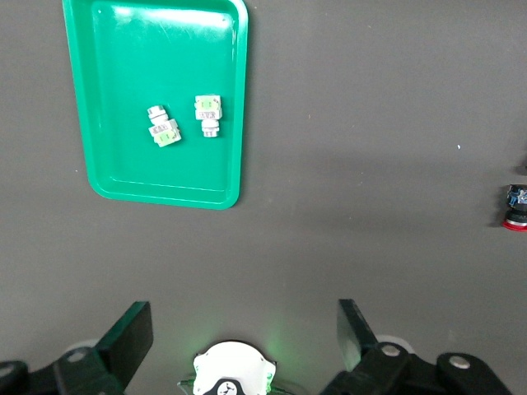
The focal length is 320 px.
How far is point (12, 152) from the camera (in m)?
0.570
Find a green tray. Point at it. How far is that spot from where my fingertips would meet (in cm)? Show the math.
Where the fingertips would meet: pixel (245, 321), depth ≈ 16.4 cm
Green tray: pixel (143, 53), depth ≈ 49.1 cm
Forward = object depth - fingertip depth = 49.1 - 16.4 = 32.7 cm
Right of the fingertips ≈ -17.9 cm
Down from the fingertips ≈ -29.0 cm
Straight-line distance = √(forward² + right² + down²) = √(32.7² + (-17.9)² + (-29.0)²) = 47.2 cm
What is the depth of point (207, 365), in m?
0.687
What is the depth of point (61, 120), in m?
0.542
